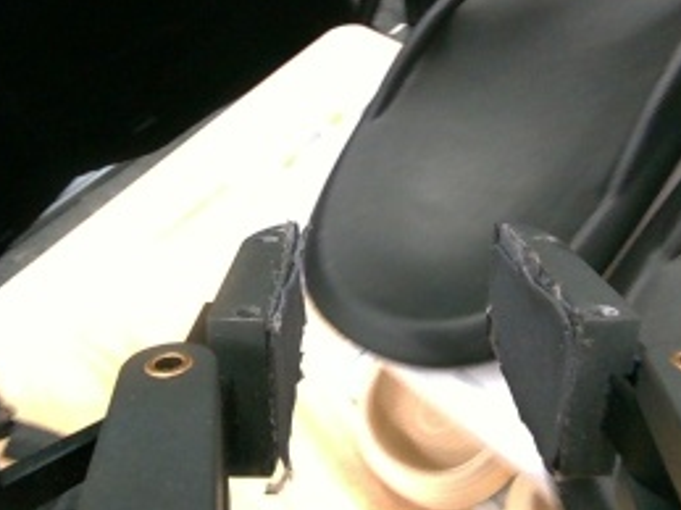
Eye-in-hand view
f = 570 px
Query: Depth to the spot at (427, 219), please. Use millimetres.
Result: Approximately 169mm.
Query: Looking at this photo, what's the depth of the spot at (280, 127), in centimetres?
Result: Approximately 49.0cm.
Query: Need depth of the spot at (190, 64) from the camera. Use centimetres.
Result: Approximately 129.7cm.
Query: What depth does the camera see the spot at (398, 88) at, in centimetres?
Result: Approximately 19.8cm.
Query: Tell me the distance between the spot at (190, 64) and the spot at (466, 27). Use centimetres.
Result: Approximately 121.3cm.
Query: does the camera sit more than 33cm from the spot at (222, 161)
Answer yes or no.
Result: Yes.
